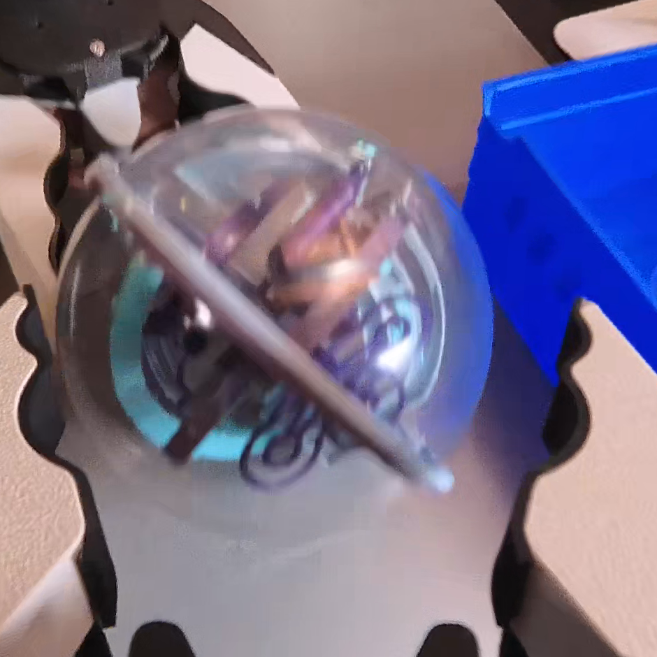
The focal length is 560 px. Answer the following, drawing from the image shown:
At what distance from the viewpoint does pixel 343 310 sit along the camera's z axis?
0.147m

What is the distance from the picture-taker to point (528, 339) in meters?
0.311

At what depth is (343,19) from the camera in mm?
459

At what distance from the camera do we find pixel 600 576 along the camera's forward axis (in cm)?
6.7

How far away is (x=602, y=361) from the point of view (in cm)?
10.4

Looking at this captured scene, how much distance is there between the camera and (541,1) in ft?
1.624

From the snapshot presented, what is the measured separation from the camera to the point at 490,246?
313mm
